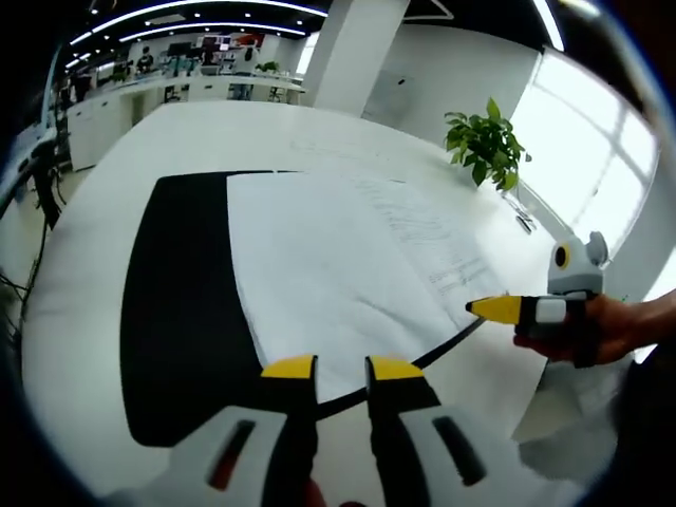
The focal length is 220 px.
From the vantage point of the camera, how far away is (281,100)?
4024 mm

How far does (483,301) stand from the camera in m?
0.174

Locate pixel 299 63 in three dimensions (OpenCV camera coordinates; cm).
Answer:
(-120.9, -555.7, 467.0)

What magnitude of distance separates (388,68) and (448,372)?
3933 mm

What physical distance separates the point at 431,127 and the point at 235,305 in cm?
304.5

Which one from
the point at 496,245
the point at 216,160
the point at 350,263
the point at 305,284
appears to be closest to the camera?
the point at 305,284

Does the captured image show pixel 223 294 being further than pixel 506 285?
No

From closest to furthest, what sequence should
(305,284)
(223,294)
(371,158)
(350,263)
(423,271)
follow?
1. (223,294)
2. (305,284)
3. (350,263)
4. (423,271)
5. (371,158)

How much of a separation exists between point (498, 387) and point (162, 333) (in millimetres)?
326

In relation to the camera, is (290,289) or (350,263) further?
(350,263)

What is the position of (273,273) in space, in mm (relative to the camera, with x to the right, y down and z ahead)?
(-60, 17, 190)

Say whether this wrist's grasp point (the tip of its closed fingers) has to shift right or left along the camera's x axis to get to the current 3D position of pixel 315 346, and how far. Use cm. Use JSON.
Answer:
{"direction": "left", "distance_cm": 2.2}

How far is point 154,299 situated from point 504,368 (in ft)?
1.212

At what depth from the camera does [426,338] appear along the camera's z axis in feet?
0.604

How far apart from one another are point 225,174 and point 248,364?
26.3 cm

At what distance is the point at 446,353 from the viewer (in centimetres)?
18.7

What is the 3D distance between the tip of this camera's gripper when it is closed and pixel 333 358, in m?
0.042

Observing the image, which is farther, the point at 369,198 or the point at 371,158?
the point at 371,158

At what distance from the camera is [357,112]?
262.8 centimetres

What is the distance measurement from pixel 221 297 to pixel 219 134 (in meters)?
0.409

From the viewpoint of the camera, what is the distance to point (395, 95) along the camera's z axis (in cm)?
264.3

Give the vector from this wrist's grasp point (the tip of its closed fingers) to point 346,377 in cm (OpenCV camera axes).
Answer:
(0.1, 3.2, 2.9)

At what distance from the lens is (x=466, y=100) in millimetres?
1876

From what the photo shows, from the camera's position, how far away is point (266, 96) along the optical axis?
3757 mm

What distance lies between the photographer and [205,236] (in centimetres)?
19.4

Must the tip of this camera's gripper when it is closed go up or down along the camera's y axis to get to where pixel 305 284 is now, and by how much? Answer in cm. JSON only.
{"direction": "up", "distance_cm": 3.2}

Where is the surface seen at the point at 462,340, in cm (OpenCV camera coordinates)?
(13.3, 9.5, 20.4)
